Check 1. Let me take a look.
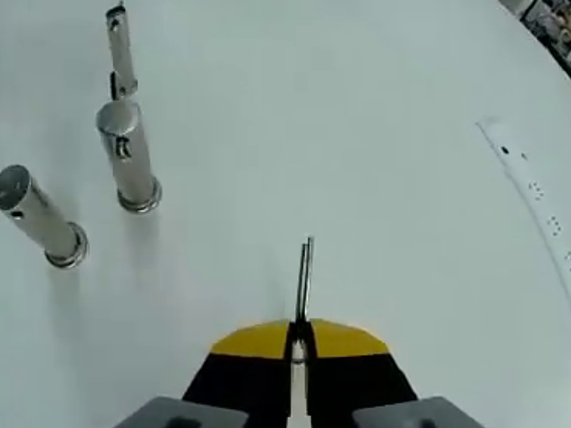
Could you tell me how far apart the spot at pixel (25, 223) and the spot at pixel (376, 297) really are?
18.4 centimetres
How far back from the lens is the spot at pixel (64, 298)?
14.0 centimetres
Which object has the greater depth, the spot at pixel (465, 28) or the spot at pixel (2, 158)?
the spot at pixel (465, 28)
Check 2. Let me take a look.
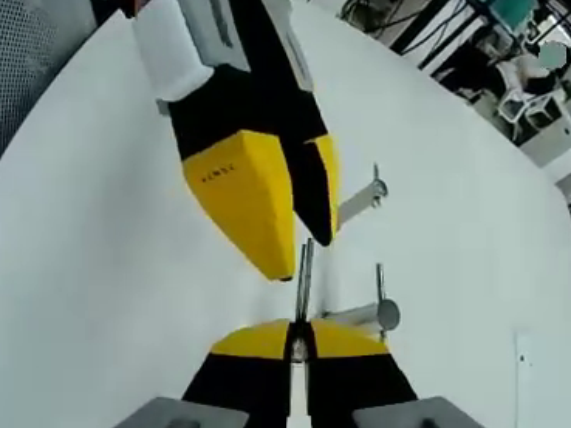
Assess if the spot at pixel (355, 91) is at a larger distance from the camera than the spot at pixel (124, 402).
yes
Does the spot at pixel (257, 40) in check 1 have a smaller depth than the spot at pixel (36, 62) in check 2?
no
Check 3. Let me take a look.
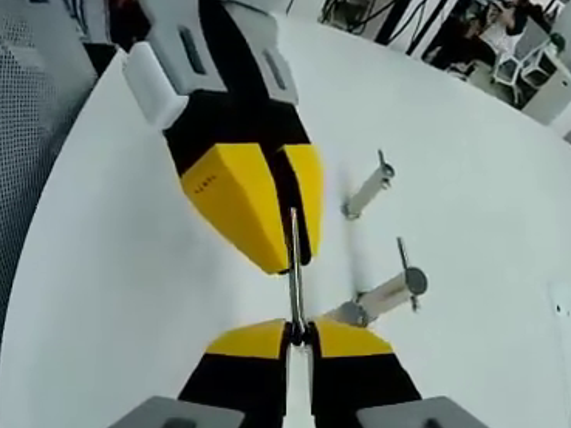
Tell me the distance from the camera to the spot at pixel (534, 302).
31.2 centimetres
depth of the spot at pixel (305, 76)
37.1 centimetres
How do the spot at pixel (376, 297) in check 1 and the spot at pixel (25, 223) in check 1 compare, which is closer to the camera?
the spot at pixel (25, 223) in check 1
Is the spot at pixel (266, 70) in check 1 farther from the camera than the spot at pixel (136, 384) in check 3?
yes
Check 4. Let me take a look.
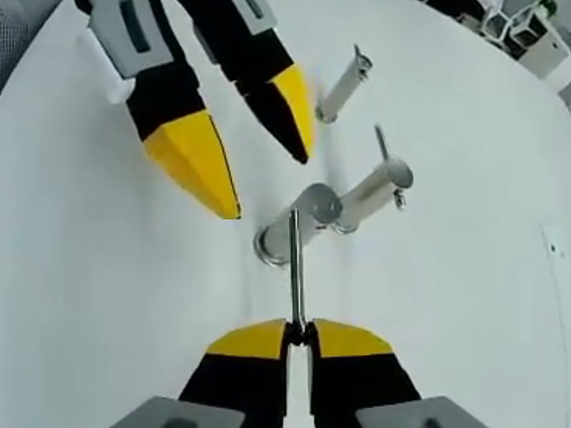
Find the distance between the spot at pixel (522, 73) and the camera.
57.9 centimetres
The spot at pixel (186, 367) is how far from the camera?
14.9 centimetres
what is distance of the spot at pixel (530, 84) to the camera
56.8 centimetres
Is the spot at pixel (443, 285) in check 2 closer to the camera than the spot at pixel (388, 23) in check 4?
yes
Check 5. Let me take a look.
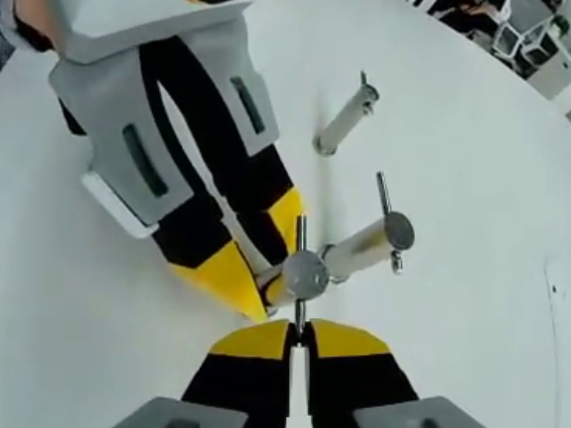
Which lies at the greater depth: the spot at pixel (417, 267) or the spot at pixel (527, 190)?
the spot at pixel (527, 190)
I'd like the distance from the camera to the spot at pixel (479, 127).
35.4 centimetres
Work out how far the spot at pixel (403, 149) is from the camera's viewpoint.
27.0 centimetres
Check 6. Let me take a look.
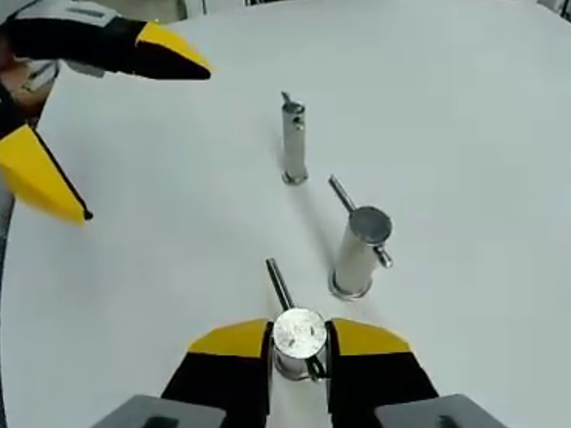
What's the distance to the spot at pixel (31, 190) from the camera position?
9.6 centimetres
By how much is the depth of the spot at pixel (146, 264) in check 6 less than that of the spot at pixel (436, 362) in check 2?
6.3 centimetres
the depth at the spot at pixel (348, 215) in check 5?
22.0 centimetres
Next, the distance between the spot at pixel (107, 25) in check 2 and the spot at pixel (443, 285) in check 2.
41.8 centimetres
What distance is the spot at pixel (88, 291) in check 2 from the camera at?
16.2 centimetres
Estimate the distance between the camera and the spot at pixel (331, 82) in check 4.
27.3 centimetres
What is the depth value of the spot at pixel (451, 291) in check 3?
27.8 centimetres
